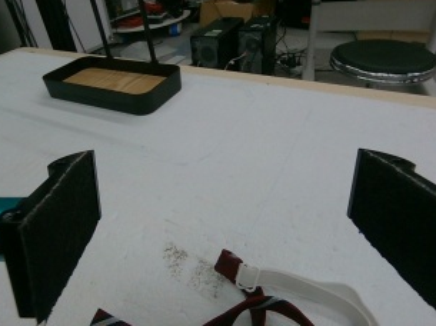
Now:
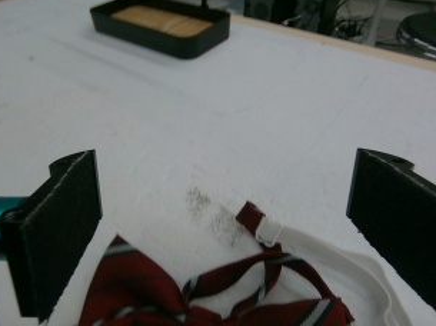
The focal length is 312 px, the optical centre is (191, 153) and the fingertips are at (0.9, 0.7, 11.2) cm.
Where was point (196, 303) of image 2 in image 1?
out of view
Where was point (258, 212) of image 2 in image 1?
[234, 258]
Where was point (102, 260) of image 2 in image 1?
out of view
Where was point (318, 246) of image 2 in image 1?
[296, 283]
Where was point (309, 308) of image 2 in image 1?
out of view
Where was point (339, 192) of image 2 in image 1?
[306, 224]
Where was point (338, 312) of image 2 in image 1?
out of view
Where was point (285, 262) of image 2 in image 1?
[268, 305]
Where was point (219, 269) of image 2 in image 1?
[206, 324]
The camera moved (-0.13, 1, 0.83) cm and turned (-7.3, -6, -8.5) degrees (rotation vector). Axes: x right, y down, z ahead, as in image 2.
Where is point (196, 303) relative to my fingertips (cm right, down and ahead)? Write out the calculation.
In image 1: out of view, so can't triangulate
Estimated depth: about 16.7 cm
Right of the camera = (x - centre x) * depth / focal length = (196 - 191) * 16.7 / 312 = 0.3 cm
Down from the camera = (y - centre y) * depth / focal length = (303 - 153) * 16.7 / 312 = 8.0 cm
From the fingertips = (right, down, depth) - fingertips = (0.3, 8.0, 16.7) - (0.9, 0.7, 11.2) = (-0.6, 7.3, 5.5) cm
If I closed now, would that point be between the fingertips? no
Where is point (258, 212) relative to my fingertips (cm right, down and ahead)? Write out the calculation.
In image 1: (234, 258)
Lens distortion: small, but there's too little parallax to triangulate reliably
Estimated depth: about 19.5 cm
Right of the camera = (x - centre x) * depth / focal length = (258 - 191) * 19.5 / 312 = 4.2 cm
Down from the camera = (y - centre y) * depth / focal length = (212 - 153) * 19.5 / 312 = 3.7 cm
From the fingertips = (right, down, depth) - fingertips = (4.2, 3.7, 19.5) - (0.9, 0.7, 11.2) = (3.3, 3.0, 8.3) cm
If I closed now, would that point be between the fingertips? no
